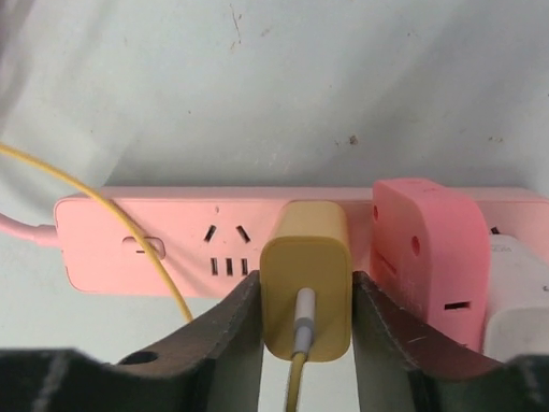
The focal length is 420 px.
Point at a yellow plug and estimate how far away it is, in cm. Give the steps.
Location: (305, 255)
Endpoints: (260, 281), (351, 281)
Size in the image = 351 - 260 = 91 px
True size ~ 2.7 cm
Distance from the camera = focal length * true size / size in the image = 420 * 2.7 / 91 = 12.5 cm
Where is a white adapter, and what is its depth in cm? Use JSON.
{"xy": [537, 315], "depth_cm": 11.3}
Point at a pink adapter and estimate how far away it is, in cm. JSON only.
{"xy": [430, 231], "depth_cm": 10.9}
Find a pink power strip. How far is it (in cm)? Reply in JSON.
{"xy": [207, 233], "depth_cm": 16.8}
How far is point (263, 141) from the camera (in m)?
0.188
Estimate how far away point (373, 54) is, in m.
0.174
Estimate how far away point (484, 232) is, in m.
0.108
